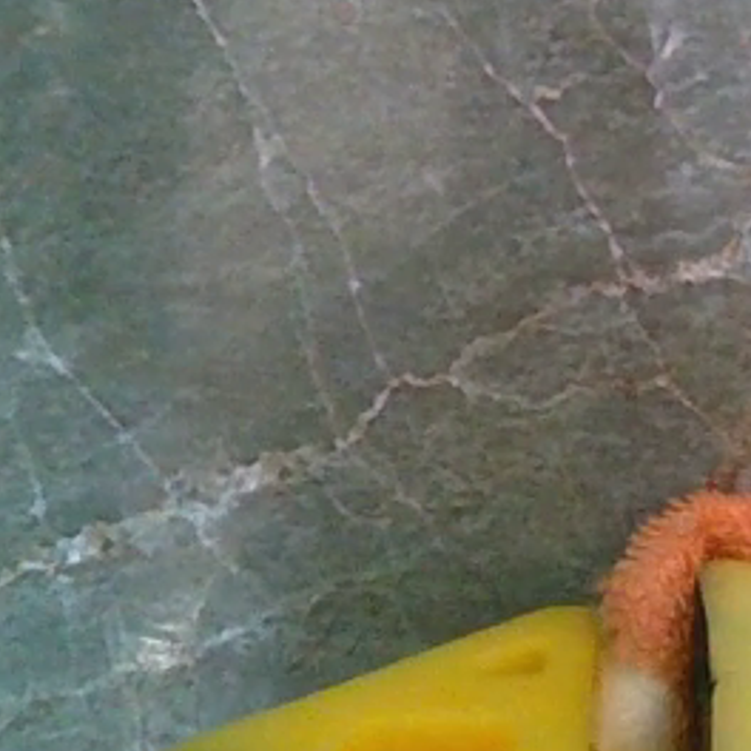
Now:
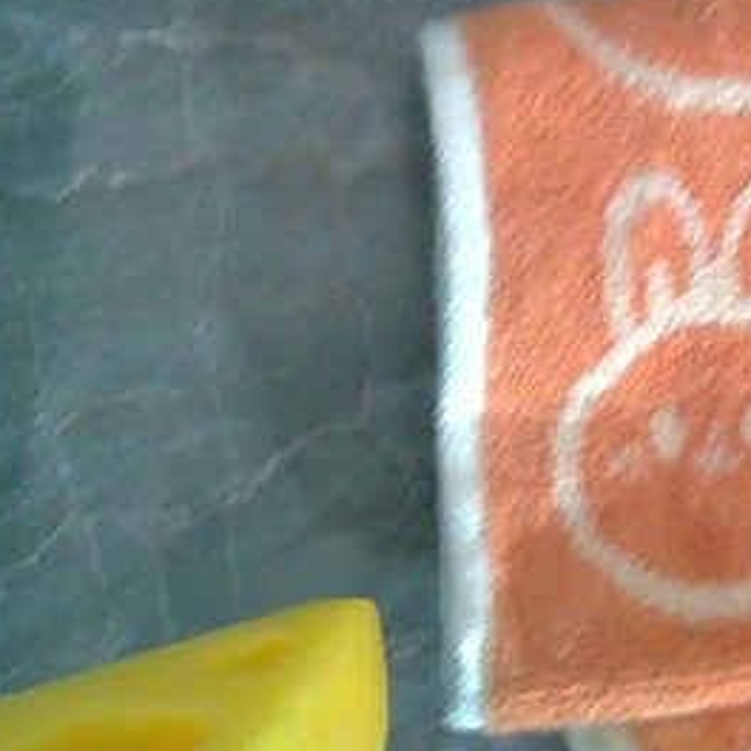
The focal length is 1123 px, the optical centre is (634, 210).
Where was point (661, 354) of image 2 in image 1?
out of view
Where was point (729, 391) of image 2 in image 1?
out of view
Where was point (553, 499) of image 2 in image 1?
out of view
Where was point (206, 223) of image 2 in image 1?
out of view
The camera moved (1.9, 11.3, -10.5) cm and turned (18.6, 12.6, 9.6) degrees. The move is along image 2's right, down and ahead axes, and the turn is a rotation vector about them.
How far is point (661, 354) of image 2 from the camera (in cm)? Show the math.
In image 1: out of view, so can't triangulate
Depth by eye ≈ 16.7 cm
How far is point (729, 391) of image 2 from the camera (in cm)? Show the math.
In image 1: out of view, so can't triangulate
Depth by eye ≈ 17.0 cm
